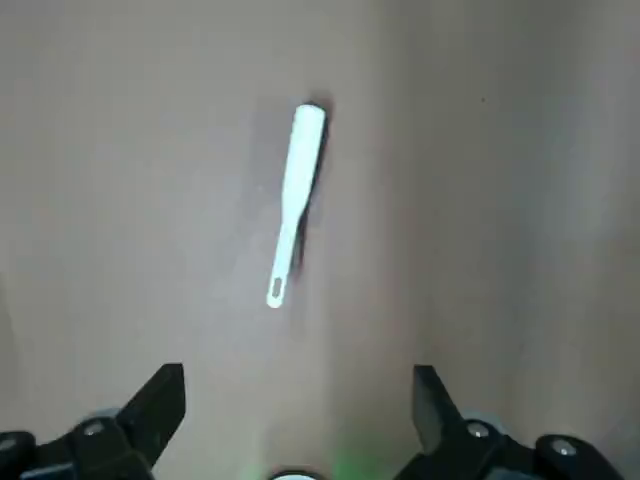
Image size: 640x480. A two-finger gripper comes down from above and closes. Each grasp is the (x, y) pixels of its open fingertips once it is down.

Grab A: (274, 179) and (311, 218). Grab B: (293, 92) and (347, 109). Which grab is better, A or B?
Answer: A

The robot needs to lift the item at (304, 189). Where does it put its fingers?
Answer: [[276, 201], [312, 208]]

